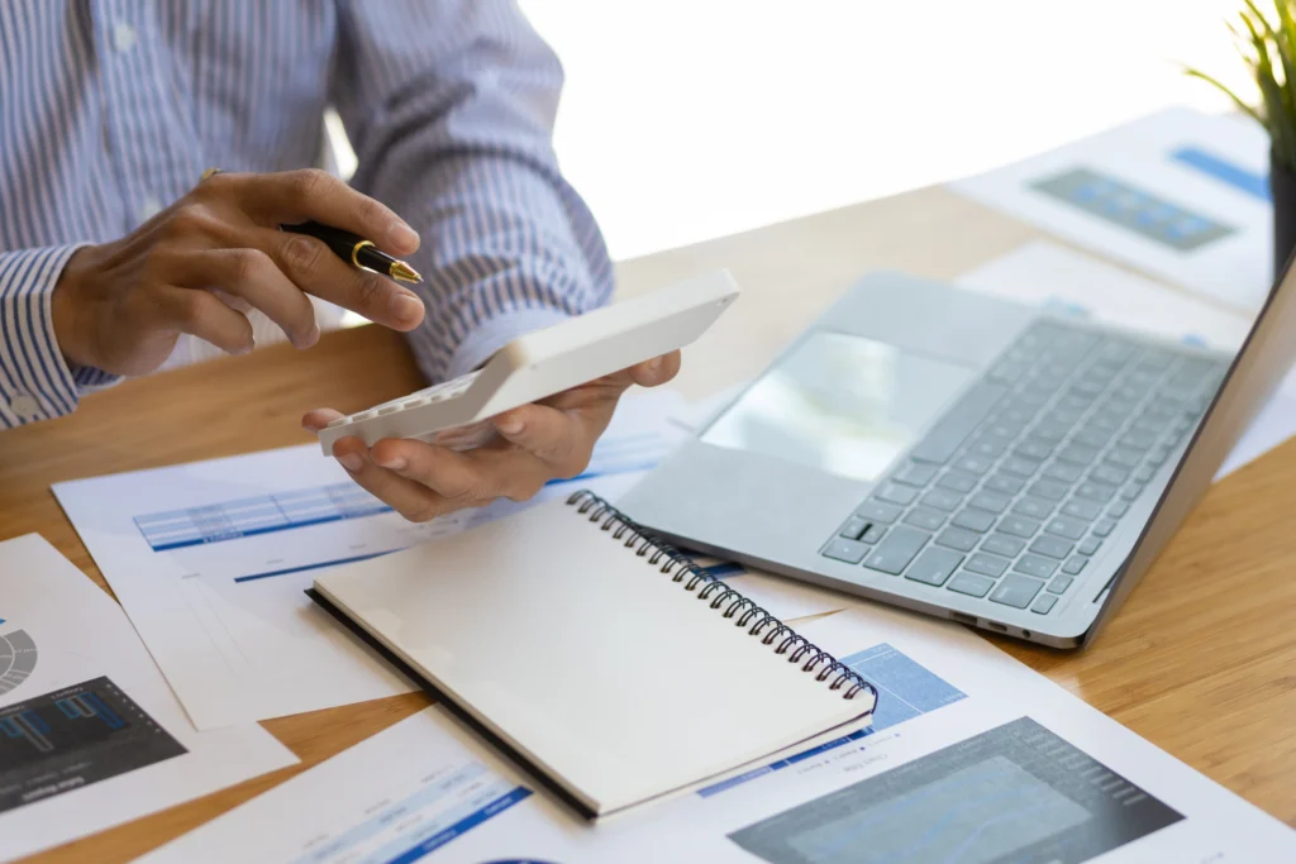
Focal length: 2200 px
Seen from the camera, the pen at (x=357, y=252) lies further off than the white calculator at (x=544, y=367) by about 13 centimetres.
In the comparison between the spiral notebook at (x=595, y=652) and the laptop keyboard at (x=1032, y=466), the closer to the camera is the spiral notebook.
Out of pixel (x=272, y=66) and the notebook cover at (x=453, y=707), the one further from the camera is pixel (x=272, y=66).
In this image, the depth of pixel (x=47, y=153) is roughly 116 centimetres.
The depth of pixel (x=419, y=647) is 85 centimetres.
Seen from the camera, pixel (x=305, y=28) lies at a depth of 121 centimetres.
